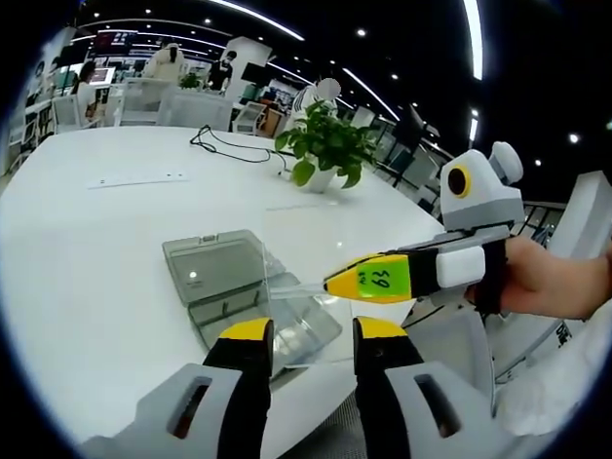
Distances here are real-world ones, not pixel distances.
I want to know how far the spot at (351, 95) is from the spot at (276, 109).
224.3 cm

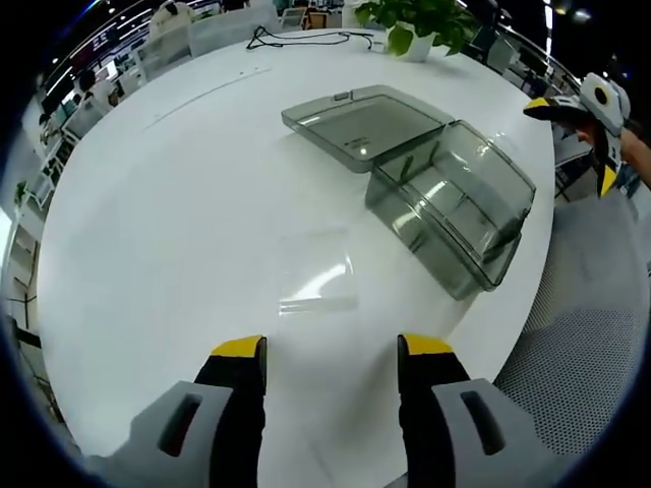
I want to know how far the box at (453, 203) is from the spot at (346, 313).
14.2 cm

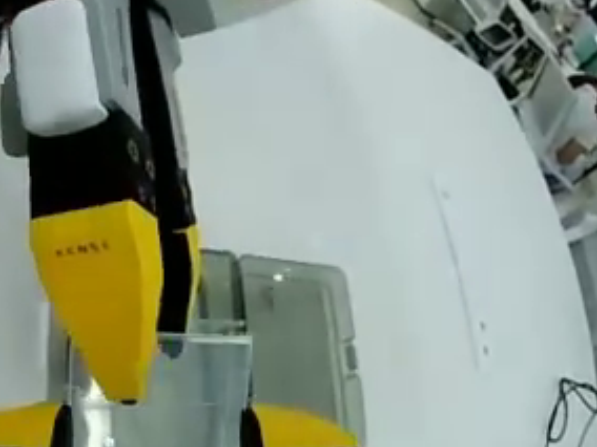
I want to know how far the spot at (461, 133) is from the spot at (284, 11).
39.6 cm

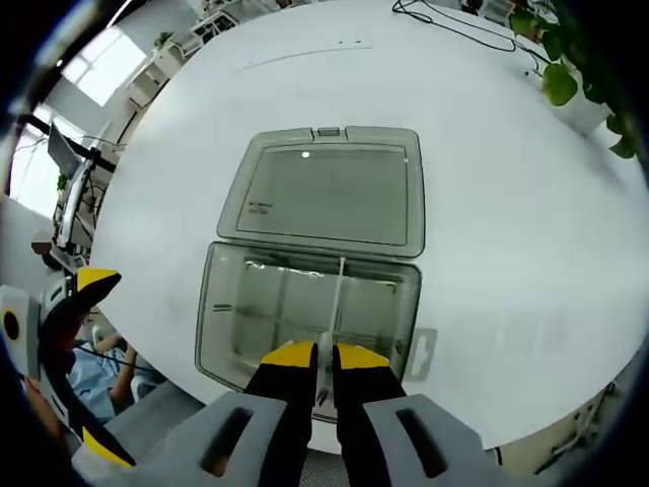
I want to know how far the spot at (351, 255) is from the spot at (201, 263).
17.3 cm

